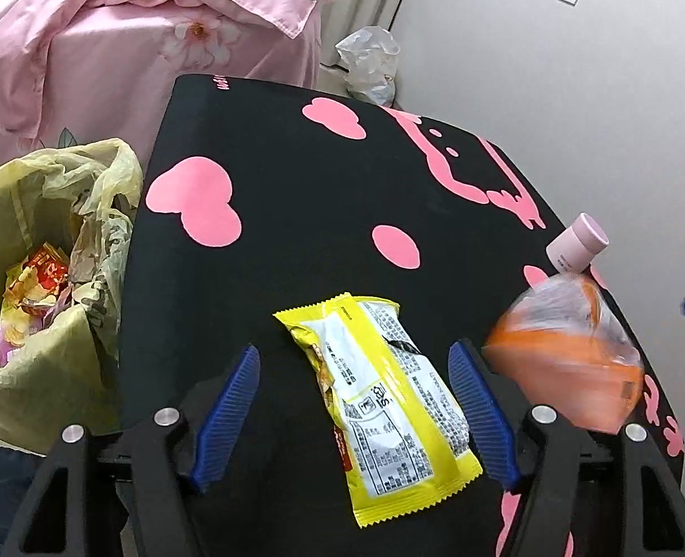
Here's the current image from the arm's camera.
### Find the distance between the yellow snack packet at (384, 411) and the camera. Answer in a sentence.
It's about 14.8 cm away.

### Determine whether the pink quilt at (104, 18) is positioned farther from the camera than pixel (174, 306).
Yes.

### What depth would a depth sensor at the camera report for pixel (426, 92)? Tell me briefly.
145.7 cm.

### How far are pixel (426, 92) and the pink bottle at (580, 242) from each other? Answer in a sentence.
My estimate is 143.1 cm.

